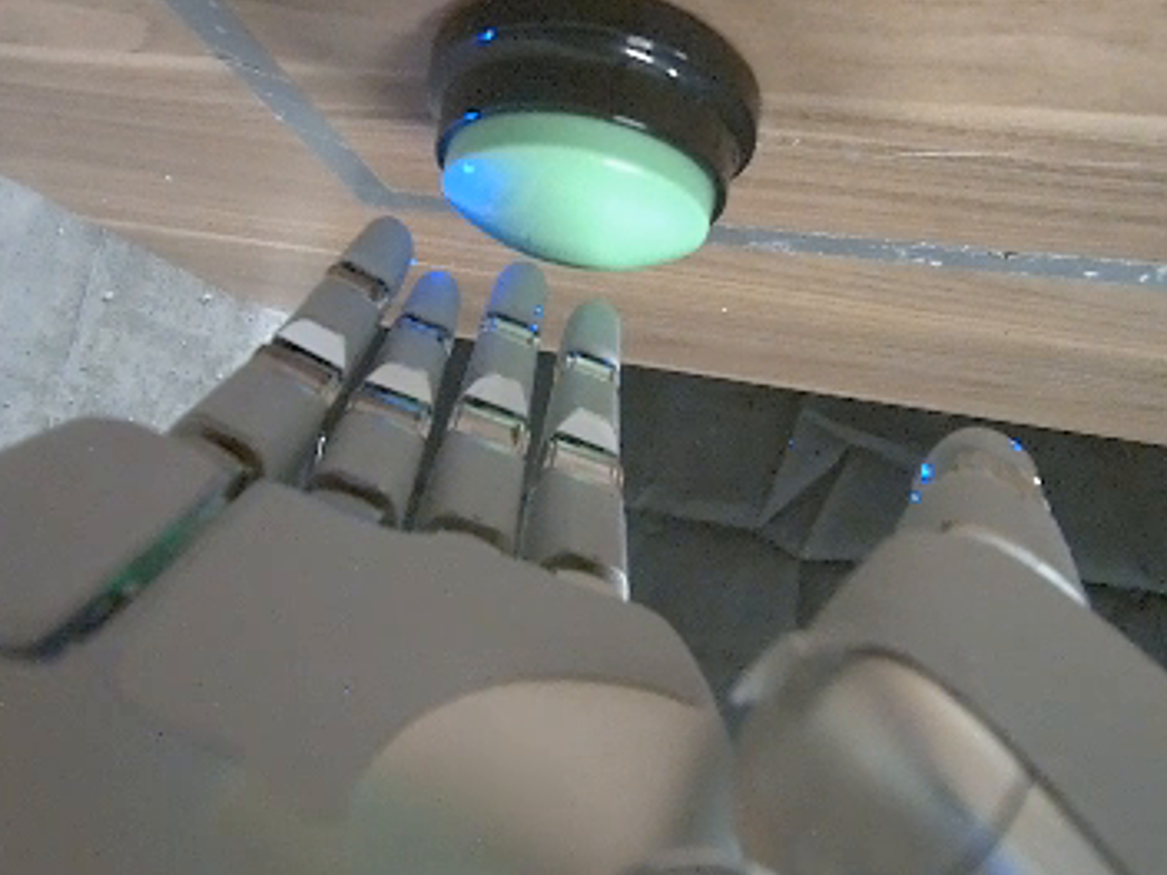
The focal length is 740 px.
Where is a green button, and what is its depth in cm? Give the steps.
Pixel: (571, 183)
Edges: (447, 164), (710, 217)
Span in pixels = sqrt((710 - 447)^2 + (217 - 164)^2) = 268 px
Real span ≈ 6.2 cm
Depth = focal length * real span / span in pixels = 740 * 6.2 / 268 = 17.1 cm
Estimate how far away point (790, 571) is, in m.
0.49
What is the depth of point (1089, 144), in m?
0.17
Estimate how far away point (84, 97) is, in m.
0.26
